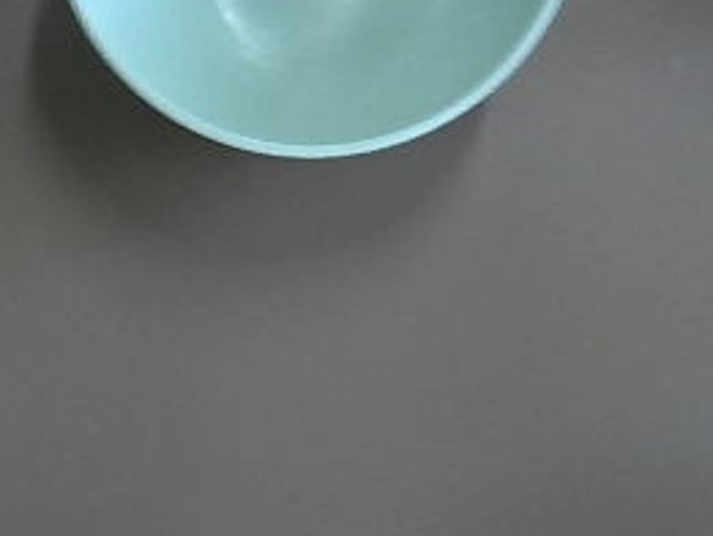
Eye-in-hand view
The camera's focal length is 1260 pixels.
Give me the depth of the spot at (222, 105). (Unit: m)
It's 0.350 m away.

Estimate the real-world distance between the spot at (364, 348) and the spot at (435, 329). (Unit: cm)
Around 2.2 cm.

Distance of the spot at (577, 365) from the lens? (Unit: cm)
38.2 cm or so.

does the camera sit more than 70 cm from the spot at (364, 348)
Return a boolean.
False

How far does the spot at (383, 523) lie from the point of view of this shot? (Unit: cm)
Approximately 37.1 cm.

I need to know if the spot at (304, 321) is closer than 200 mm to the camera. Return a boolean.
False

